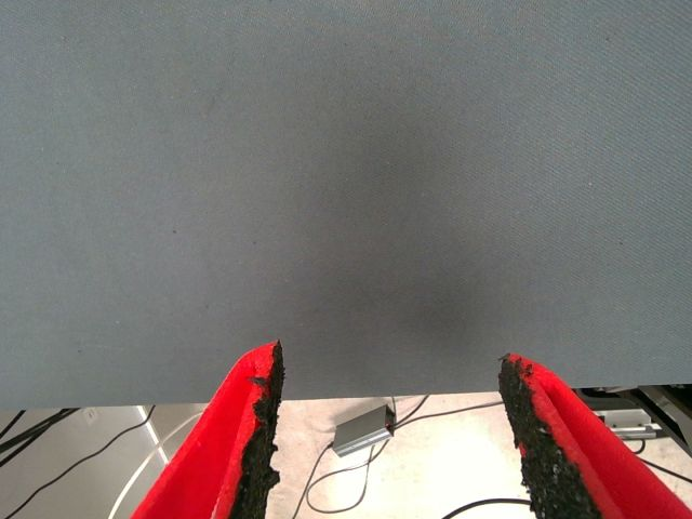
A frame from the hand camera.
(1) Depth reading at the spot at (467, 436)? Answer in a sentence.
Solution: The spot at (467, 436) appears at a camera distance of 153.4 centimeters.
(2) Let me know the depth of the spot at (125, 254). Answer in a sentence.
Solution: The camera is separated from the spot at (125, 254) by 21.0 centimeters.
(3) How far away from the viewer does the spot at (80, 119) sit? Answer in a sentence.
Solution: Relative to the camera, the spot at (80, 119) sits at a depth of 18.3 centimeters.
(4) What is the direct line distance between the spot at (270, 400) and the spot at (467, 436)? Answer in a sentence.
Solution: The 3D distance between the spot at (270, 400) and the spot at (467, 436) comes to 163.0 centimeters.
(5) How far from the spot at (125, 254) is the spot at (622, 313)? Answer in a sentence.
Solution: The vector from the spot at (622, 313) to the spot at (125, 254) has a length of 24.1 centimeters.
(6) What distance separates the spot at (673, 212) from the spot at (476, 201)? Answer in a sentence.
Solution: Between the spot at (673, 212) and the spot at (476, 201), the distance is 8.1 centimeters.
